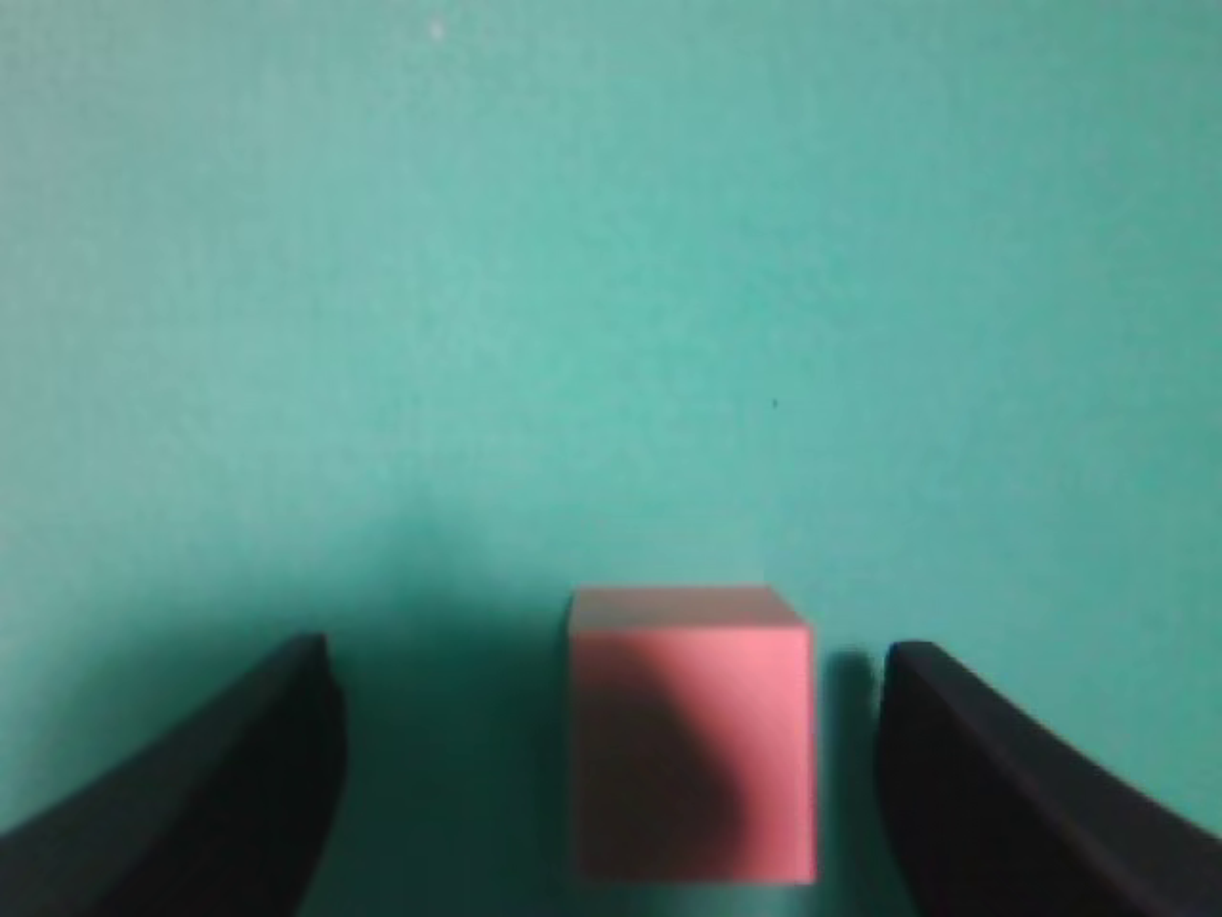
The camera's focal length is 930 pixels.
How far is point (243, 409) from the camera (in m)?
0.14
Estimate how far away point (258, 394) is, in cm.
14.0
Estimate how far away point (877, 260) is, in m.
0.14
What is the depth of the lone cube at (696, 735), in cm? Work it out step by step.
Physical span ≈ 3.0 cm
Edges: (569, 735), (814, 735)
Span in pixels = 814 − 569 = 245 px
Depth = focal length × physical span ÷ span in pixels = 930 × 3.0 ÷ 245 = 11.4 cm
